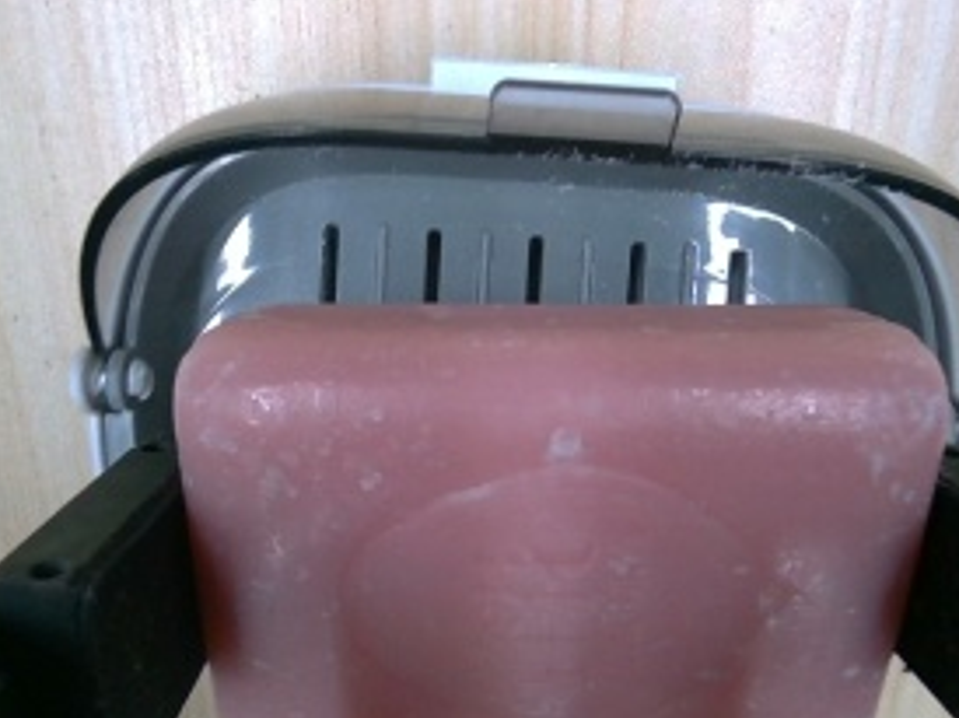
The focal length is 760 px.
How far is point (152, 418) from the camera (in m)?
0.090
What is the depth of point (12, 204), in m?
0.146
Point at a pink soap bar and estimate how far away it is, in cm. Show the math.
Pixel: (554, 516)
Edges: (194, 539), (918, 539)
Apparent size = 918 - 194 = 724 px
Real size ~ 7.2 cm
Distance from the camera = focal length * real size / apparent size = 760 * 7.2 / 724 = 7.6 cm
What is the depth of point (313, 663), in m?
0.078
